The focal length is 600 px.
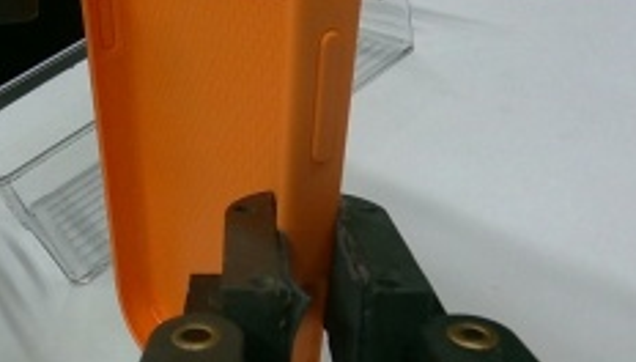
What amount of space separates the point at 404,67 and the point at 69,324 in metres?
0.24

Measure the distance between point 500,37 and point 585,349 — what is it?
215mm

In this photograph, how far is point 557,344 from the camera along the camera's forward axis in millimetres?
214

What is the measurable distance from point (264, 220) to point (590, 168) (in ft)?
0.76

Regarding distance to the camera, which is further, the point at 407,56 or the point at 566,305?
the point at 407,56

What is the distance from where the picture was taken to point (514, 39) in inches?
14.37

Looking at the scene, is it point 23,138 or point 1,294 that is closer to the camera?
point 1,294

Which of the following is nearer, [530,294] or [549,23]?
[530,294]

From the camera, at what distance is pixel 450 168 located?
0.29 metres

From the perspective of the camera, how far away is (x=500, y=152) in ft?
0.97

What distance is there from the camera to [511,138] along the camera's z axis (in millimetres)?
301

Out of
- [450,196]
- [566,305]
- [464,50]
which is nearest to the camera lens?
[566,305]

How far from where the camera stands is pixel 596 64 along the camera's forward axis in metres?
0.33

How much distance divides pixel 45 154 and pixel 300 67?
219 millimetres

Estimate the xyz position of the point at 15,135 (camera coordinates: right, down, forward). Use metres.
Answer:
(-0.226, -0.034, 0.424)

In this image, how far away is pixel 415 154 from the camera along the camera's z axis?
0.31 metres

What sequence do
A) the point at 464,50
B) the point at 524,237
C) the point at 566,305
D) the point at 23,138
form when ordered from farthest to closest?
1. the point at 23,138
2. the point at 464,50
3. the point at 524,237
4. the point at 566,305

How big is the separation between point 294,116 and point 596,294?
0.630 ft

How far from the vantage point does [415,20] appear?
410 mm

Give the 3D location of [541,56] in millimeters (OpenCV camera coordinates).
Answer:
(121, -68, 346)

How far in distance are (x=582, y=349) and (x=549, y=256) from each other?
0.04 meters

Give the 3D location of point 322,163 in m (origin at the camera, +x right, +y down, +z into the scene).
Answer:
(0.000, -0.002, 0.075)

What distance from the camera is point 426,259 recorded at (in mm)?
255
